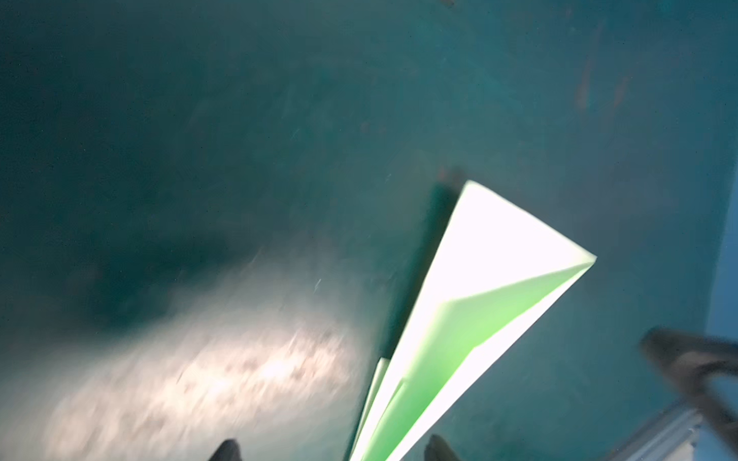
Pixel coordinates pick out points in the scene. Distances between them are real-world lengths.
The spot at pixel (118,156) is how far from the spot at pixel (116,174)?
Roughly 0.2 inches.
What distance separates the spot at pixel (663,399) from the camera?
Roughly 17.8 inches.
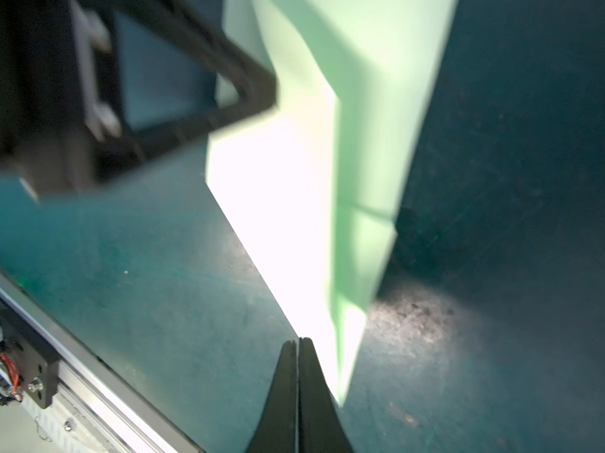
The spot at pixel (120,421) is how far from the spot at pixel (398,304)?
Roughly 10.5 inches.
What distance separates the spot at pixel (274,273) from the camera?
Roughly 5.5 inches.
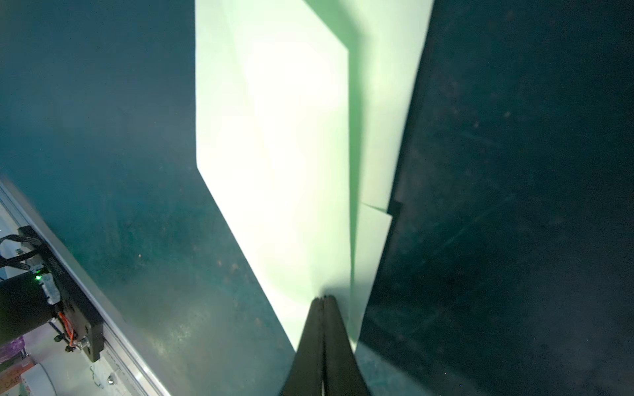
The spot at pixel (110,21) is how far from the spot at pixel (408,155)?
Roughly 7.1 inches.
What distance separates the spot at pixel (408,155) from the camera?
Roughly 2.8 inches.
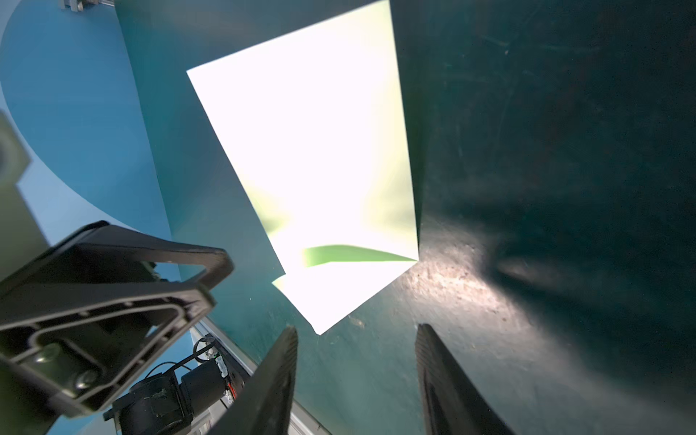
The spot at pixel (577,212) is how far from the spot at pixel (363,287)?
Roughly 4.5 inches.
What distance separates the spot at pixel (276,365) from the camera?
Roughly 2.8 inches.
